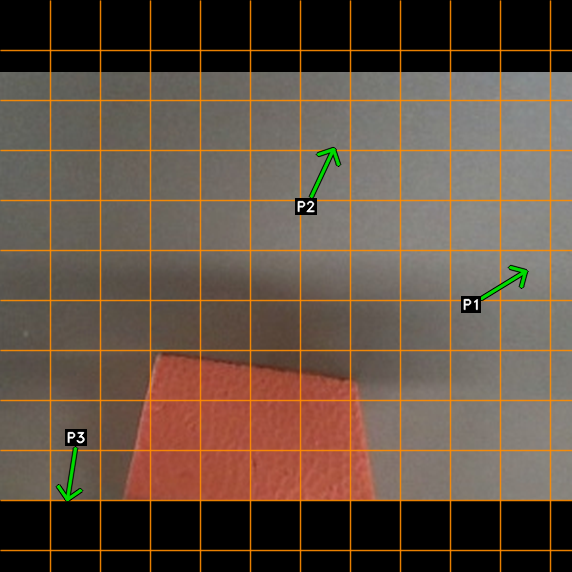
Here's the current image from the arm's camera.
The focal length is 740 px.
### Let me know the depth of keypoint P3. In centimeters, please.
25.0 centimetres

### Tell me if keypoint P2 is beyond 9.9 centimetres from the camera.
yes

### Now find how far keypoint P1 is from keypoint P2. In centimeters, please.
6.7 centimetres

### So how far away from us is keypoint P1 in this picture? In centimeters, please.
21.3 centimetres

